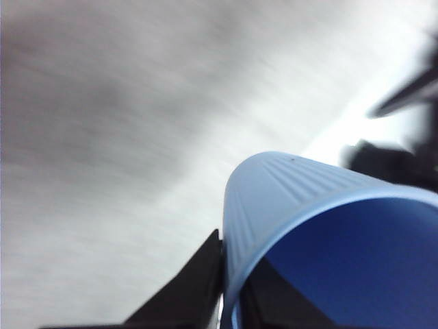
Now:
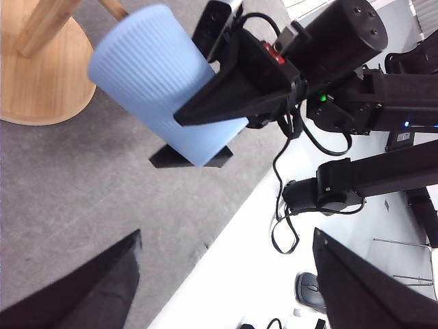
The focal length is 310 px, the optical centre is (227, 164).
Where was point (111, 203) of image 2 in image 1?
[57, 181]
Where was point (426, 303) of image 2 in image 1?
on the gripper
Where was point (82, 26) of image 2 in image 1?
out of view
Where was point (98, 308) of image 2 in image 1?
on the gripper
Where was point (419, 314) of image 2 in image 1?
on the gripper
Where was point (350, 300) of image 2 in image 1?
on the gripper
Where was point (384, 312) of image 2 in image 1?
on the gripper
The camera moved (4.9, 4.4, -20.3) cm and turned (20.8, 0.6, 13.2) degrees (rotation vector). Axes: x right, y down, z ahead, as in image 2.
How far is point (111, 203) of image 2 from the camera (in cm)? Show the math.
Match in image 1: (57, 181)
Lens distortion: small
With the camera's turn undone = (57, 181) rotated by (-20.8, -0.6, -13.2) degrees = (56, 347)
Shift in y = 347 − 203 = 144 px
Pixels from centre = 347 − 164 = 183 px
Depth = (focal length × move down − pixels from centre × move ahead) ÷ shift = (310 × 4.4 − 183 × (-20.3)) ÷ 144 = (1364 − (-3714.9)) ÷ 144 = 5078.9 ÷ 144 = 35.3 cm
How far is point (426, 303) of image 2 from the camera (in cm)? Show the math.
Match in image 1: it moves with the camera, so can't triangulate
Depth by eye ≈ 7.6 cm
